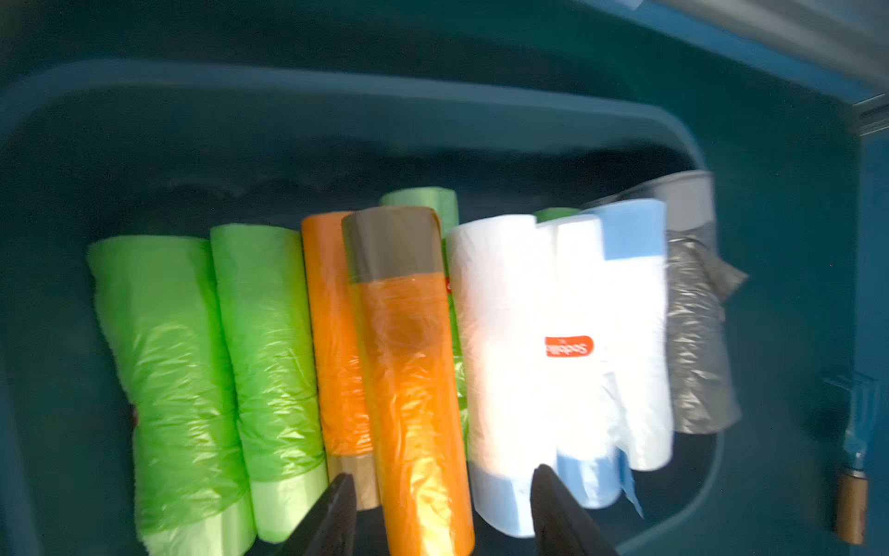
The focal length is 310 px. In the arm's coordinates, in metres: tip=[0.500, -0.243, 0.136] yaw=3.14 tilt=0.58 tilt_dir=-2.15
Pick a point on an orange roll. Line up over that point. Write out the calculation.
Orange roll: at (393, 240)
Where the gripper would land: (412, 435)
Error right in the picture ≈ -0.006 m
Error up in the picture ≈ 0.073 m
Picture right, in the arm's axes = (cos(yaw), sin(yaw)) = (cos(3.14), sin(3.14)) = (-1.000, 0.002)
Picture up, in the arm's axes = (-sin(yaw), cos(yaw)) = (-0.002, -1.000)
Move = error right × picture right + error up × picture up = -0.006 × (-1.000, 0.002) + 0.073 × (-0.002, -1.000) = (0.006, -0.073) m
New position = tip + move = (0.500, -0.243) + (0.006, -0.073) = (0.506, -0.316) m
Length of the move = √(0.006² + (-0.073)²) = 0.073 m
Already lined up (within 0.02 m)? 0.073 ≥ 0.02, so no
